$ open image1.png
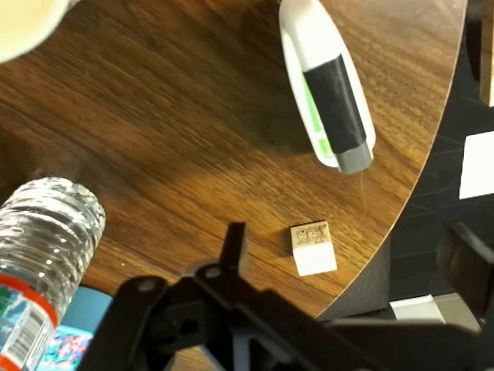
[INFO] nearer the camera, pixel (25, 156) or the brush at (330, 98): the brush at (330, 98)
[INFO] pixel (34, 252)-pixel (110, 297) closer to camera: pixel (34, 252)
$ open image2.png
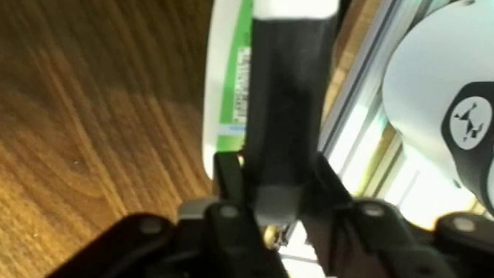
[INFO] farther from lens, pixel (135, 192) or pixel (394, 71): pixel (394, 71)
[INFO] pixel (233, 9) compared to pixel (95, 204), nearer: pixel (233, 9)
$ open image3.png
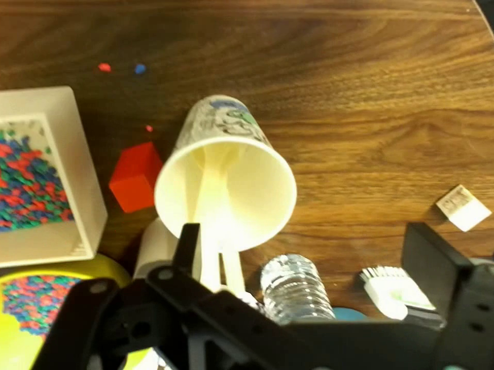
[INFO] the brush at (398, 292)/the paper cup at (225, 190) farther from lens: the brush
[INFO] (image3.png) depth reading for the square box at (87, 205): 0.303 metres
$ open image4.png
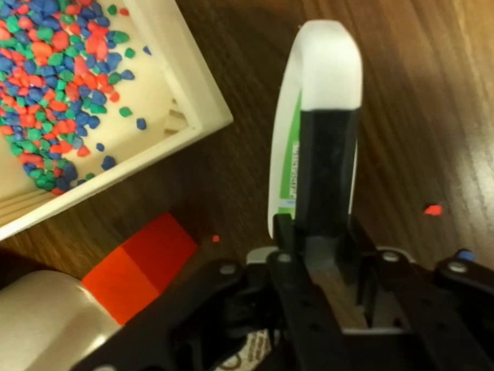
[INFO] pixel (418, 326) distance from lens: 0.088 metres
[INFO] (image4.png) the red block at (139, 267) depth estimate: 0.182 metres
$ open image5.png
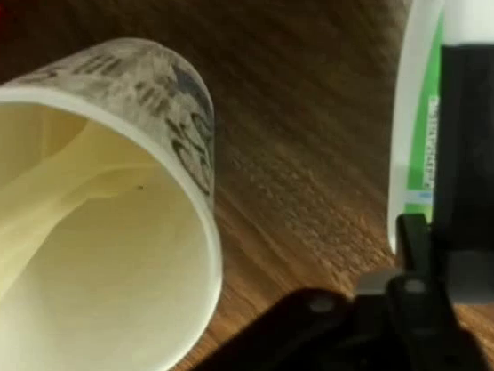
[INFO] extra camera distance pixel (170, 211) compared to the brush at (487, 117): 0.102 metres
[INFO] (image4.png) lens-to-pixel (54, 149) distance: 0.231 metres
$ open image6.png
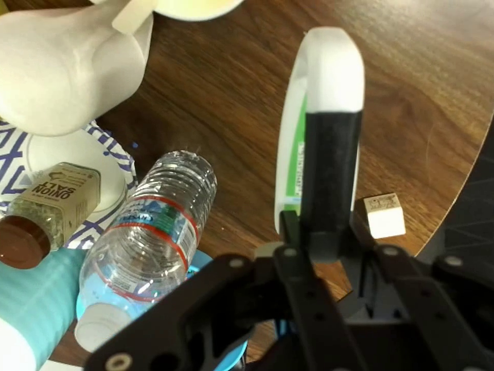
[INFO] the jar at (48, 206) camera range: 0.320 metres
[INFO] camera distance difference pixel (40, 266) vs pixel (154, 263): 0.141 metres
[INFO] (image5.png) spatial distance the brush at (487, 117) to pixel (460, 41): 0.017 metres
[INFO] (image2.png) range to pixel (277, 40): 0.129 metres
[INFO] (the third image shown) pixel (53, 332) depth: 0.089 metres
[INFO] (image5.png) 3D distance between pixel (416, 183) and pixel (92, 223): 0.113 metres
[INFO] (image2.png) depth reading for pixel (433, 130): 0.452 metres
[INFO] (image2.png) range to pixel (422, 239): 0.130 metres
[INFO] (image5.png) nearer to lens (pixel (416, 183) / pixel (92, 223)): pixel (416, 183)
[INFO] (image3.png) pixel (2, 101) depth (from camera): 0.270 metres
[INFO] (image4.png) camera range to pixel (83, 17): 0.203 metres
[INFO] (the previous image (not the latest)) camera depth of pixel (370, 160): 0.282 metres
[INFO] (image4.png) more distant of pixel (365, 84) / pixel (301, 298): pixel (365, 84)
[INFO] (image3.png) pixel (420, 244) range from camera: 0.148 metres
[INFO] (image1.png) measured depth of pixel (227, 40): 0.233 metres
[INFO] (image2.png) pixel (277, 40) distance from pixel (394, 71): 0.386 metres
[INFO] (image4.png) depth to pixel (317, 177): 0.136 metres
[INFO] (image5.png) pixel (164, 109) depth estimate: 0.188 metres
